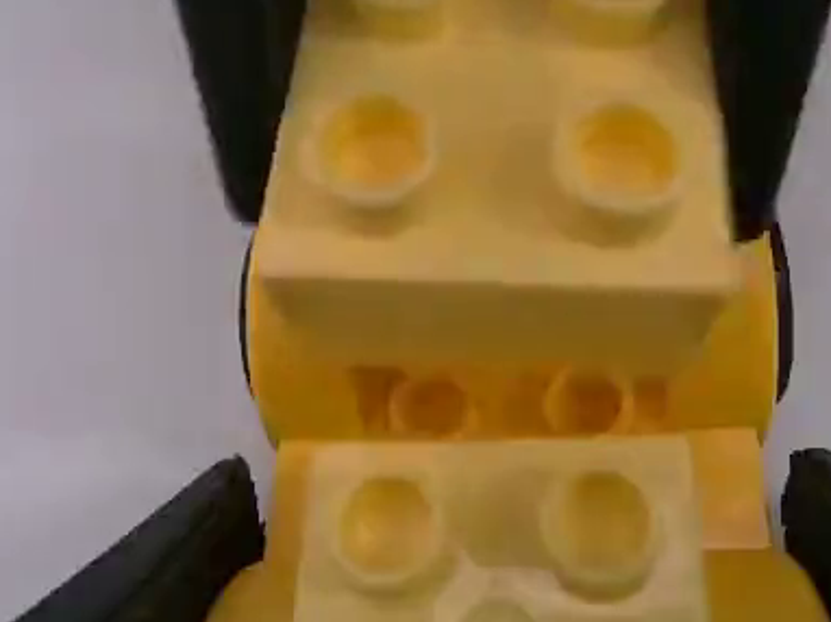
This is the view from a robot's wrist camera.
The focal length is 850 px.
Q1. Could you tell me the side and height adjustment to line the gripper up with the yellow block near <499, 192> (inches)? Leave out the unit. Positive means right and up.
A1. [-0.1, 1.8]

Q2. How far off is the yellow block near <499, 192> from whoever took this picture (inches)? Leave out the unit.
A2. 2.4

